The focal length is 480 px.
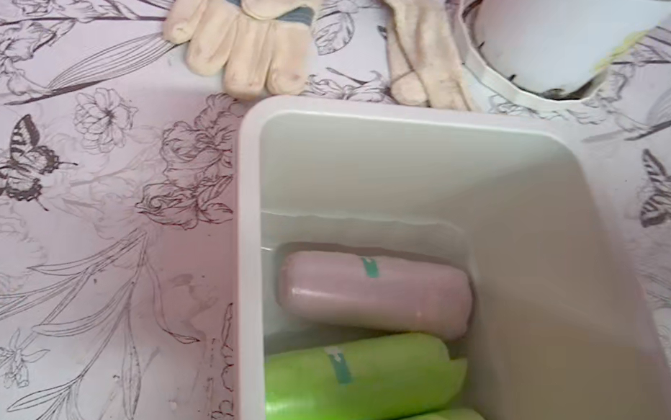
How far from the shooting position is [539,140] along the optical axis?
1.061ft

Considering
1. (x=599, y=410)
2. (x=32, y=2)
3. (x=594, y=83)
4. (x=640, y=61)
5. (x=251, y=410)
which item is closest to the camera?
(x=251, y=410)

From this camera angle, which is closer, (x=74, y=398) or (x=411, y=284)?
(x=74, y=398)

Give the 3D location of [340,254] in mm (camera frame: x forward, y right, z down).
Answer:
(366, 0, 31)

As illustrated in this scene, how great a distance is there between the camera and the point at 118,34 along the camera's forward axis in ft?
1.42

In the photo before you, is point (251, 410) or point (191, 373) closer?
point (251, 410)

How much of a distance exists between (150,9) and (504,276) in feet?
1.25

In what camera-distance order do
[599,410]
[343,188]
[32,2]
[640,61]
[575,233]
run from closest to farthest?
1. [599,410]
2. [575,233]
3. [343,188]
4. [32,2]
5. [640,61]

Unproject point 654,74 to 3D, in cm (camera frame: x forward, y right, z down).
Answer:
(63.2, 33.2, -13.4)

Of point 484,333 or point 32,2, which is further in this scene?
point 32,2

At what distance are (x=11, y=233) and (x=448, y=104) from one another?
396 mm

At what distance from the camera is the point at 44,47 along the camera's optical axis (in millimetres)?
401

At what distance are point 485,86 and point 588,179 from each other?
0.24 meters

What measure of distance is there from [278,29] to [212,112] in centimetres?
10.8

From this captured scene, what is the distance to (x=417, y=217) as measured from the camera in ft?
1.27

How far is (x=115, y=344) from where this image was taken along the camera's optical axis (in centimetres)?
31.8

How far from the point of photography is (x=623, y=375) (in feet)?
0.93

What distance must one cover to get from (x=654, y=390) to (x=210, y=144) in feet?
1.07

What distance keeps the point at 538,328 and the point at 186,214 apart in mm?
255

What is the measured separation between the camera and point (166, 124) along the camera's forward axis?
40.8cm

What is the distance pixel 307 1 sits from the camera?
1.646 feet

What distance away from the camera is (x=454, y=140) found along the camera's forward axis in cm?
31.7

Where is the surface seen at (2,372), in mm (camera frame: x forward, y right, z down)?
(284, -226, 104)
